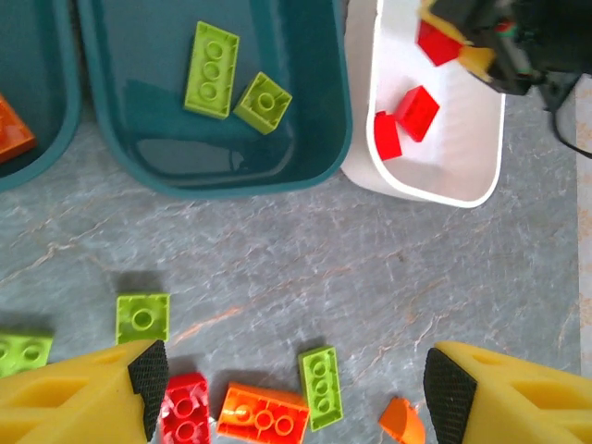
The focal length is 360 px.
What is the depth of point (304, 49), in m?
0.284
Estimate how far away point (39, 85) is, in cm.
22.3
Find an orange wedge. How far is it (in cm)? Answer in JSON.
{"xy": [403, 421], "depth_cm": 33.2}
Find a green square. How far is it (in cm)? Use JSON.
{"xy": [142, 317], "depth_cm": 23.5}
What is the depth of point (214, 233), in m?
0.278
